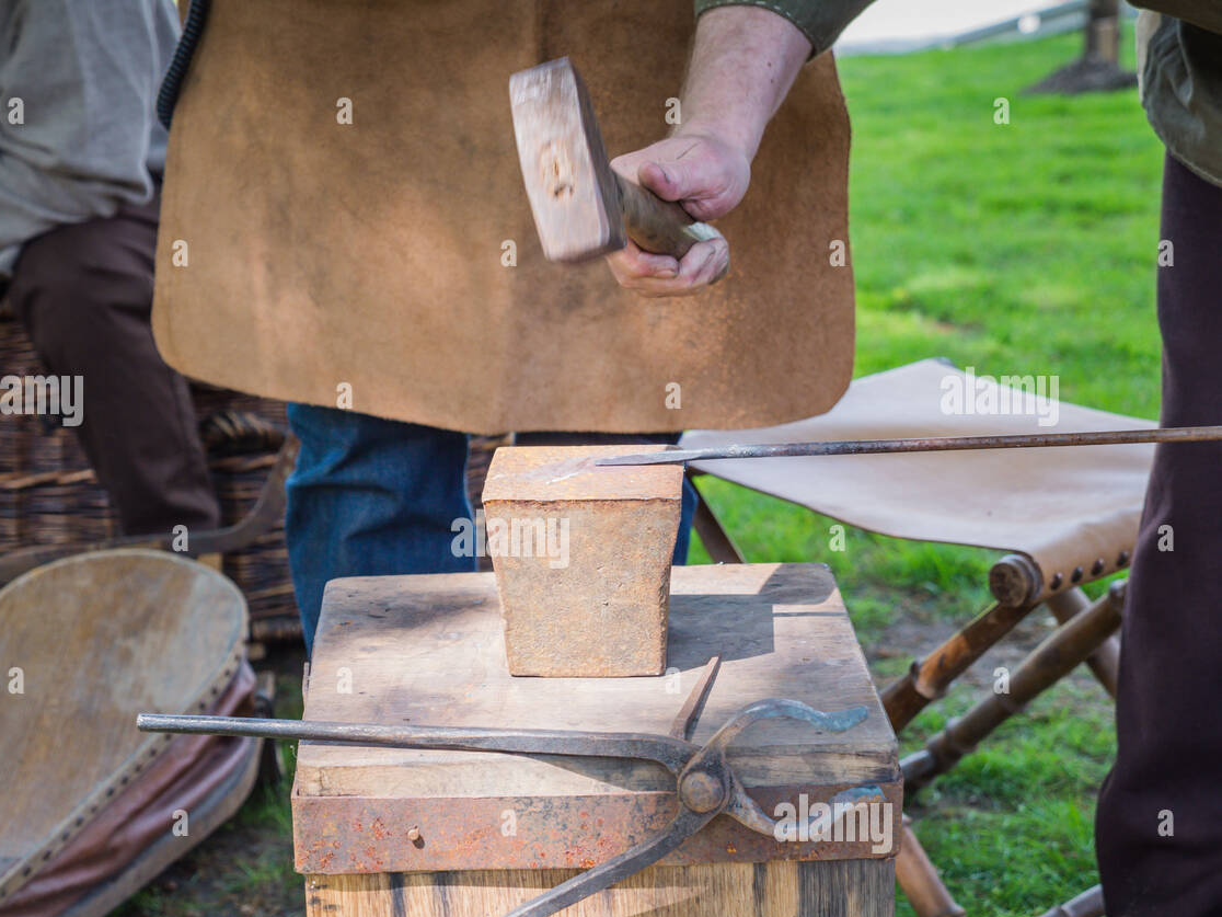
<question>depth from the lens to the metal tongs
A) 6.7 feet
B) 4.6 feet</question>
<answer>B</answer>
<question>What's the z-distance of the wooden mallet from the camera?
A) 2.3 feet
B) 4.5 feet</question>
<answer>B</answer>
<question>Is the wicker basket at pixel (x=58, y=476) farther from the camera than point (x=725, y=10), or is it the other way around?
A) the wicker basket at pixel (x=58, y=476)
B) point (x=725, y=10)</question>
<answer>A</answer>
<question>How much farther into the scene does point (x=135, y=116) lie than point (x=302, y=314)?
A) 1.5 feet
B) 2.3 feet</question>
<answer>B</answer>
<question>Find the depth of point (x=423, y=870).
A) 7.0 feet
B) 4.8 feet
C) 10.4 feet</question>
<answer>B</answer>
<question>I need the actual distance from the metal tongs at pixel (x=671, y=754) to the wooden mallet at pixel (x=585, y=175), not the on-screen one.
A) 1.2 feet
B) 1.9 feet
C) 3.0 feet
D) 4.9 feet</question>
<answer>A</answer>
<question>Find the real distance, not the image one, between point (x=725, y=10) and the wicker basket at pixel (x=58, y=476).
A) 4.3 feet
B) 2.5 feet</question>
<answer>A</answer>
